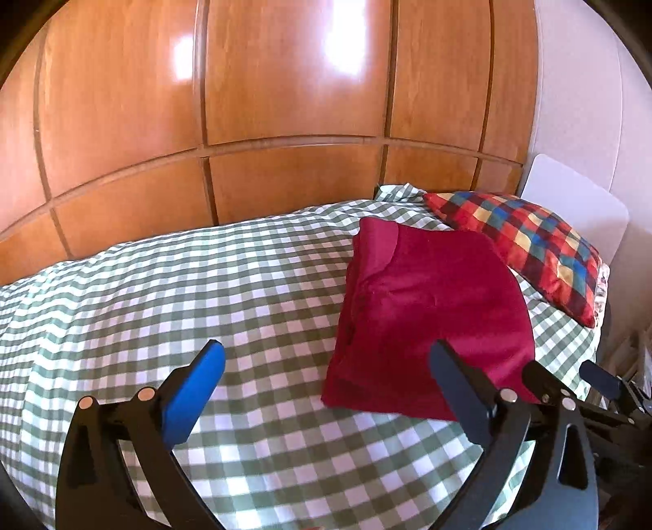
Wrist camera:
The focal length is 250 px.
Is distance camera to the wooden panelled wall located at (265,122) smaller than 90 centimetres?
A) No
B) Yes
B) Yes
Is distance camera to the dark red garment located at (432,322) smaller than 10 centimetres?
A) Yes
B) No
B) No
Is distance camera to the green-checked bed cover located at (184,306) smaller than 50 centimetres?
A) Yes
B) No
A) Yes
